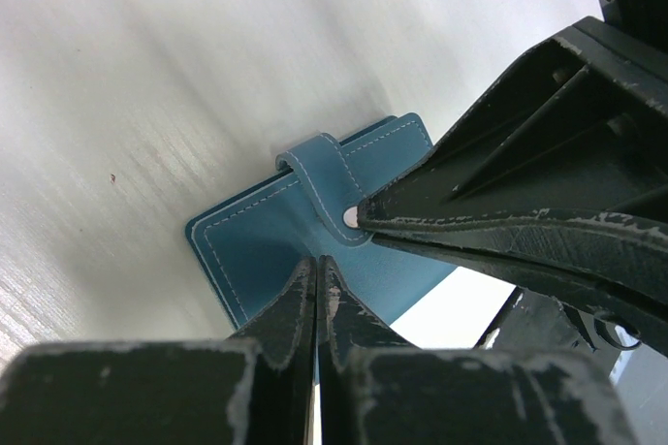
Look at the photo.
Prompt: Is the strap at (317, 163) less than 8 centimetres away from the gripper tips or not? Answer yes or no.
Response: Yes.

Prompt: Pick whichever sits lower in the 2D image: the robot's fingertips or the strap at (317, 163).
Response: The robot's fingertips.

